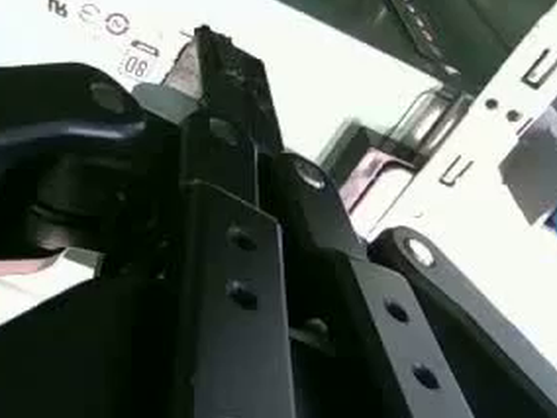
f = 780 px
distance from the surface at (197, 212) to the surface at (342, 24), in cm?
14.3 centimetres

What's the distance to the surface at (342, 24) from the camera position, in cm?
22.4 centimetres

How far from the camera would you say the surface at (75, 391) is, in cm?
7.2 centimetres

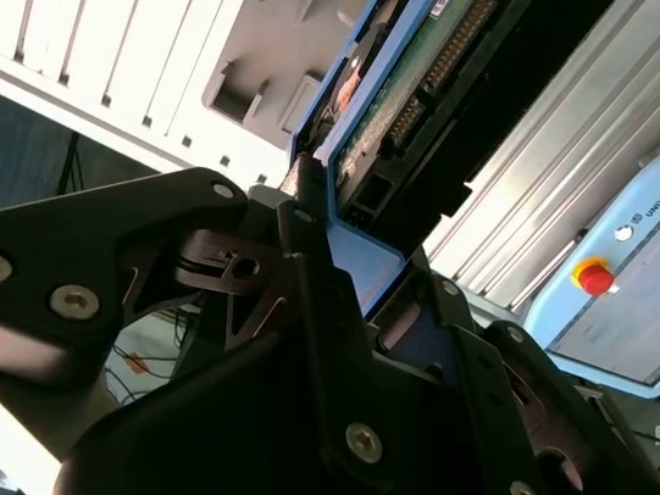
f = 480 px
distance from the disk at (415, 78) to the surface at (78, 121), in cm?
41.5 centimetres

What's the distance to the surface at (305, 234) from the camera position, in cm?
10.9 centimetres

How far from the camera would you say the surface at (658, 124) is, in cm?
45.0 centimetres

